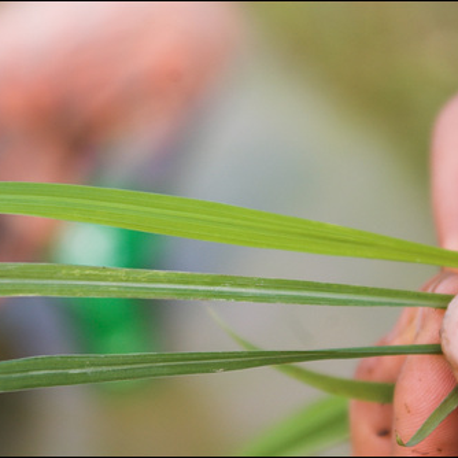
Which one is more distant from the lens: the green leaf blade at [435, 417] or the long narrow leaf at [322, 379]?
the long narrow leaf
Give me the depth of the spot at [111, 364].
17.6 cm
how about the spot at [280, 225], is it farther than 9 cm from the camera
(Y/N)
Y
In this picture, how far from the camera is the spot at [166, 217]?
19.1 cm
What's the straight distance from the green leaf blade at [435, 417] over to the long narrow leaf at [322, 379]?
4.9 cm
